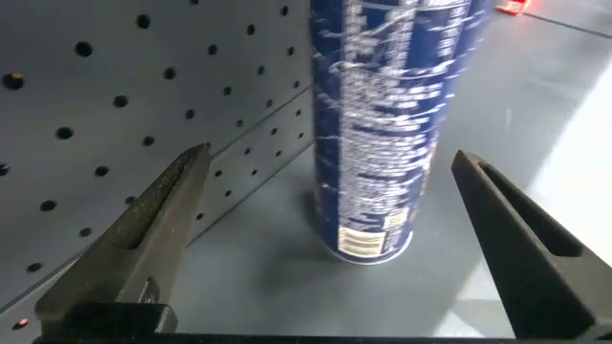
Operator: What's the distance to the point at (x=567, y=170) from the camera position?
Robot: About 25.3 cm.
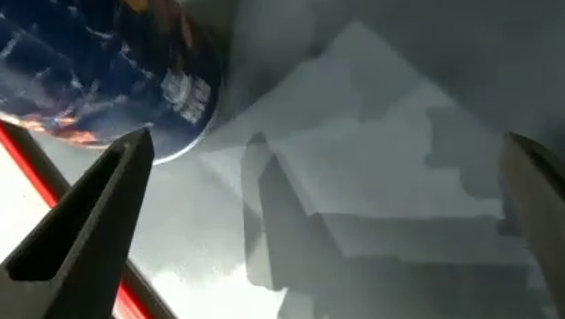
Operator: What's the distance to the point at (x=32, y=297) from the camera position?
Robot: About 7.2 cm.
